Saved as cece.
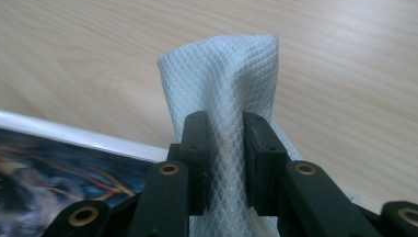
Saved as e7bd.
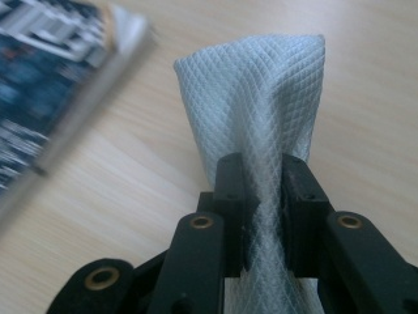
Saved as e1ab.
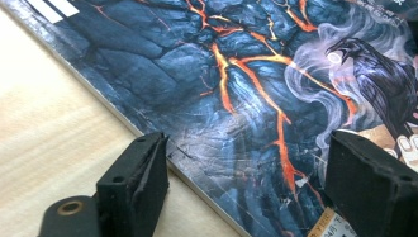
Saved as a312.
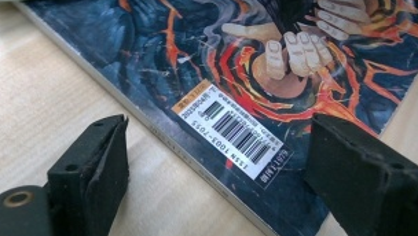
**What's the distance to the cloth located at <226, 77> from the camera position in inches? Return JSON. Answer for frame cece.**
{"value_in": 3.9}

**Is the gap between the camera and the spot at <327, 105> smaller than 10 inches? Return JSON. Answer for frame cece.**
{"value": true}

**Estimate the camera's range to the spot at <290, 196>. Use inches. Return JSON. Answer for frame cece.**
{"value_in": 2.6}

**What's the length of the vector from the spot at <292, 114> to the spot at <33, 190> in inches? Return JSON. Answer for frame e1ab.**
{"value_in": 4.0}

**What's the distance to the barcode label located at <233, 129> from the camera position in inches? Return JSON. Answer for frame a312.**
{"value_in": 4.6}

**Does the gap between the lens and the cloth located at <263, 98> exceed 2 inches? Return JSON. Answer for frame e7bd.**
{"value": true}

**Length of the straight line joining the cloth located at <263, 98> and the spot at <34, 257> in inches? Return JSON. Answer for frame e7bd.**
{"value_in": 6.0}

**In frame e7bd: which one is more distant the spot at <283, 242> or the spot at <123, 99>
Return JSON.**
{"value": "spot at <123, 99>"}

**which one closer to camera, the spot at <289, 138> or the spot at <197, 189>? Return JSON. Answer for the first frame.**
{"value": "spot at <197, 189>"}

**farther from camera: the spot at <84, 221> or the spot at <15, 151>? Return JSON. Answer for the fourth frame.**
{"value": "spot at <15, 151>"}

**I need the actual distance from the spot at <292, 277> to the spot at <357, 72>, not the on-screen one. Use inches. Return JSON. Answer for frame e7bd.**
{"value_in": 8.3}

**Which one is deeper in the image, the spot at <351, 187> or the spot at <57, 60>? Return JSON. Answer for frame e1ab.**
{"value": "spot at <57, 60>"}

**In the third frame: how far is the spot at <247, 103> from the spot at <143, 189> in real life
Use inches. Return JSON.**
{"value_in": 2.2}

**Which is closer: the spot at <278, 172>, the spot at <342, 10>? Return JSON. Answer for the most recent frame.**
{"value": "spot at <278, 172>"}

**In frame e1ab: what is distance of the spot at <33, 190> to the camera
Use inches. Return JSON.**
{"value_in": 4.1}

